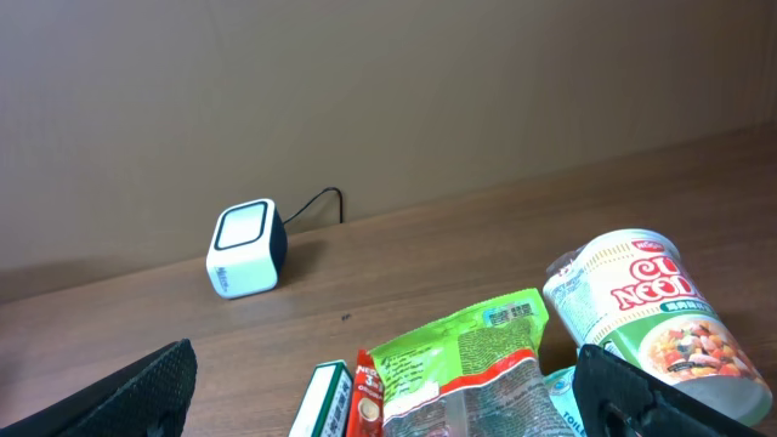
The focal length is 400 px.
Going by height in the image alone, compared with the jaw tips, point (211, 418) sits lower.
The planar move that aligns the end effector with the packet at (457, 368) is 1.9 in to the right and 5.3 in down.
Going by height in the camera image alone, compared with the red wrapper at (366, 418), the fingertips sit higher.
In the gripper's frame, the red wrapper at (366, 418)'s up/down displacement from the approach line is 7.1 in down.
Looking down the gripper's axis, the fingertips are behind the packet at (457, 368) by 5.1 in.
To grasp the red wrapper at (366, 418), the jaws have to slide left.
